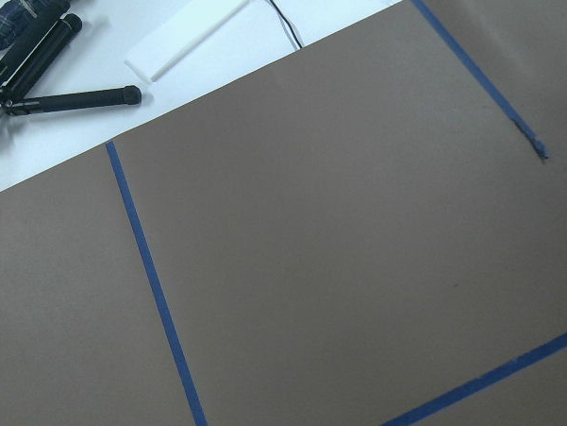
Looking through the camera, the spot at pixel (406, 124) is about 18.5 inches away.
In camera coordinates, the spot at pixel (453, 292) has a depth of 15.7 inches.
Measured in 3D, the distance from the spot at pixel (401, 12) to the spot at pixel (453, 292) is 13.2 inches.
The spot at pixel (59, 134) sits 26.1 inches from the camera.
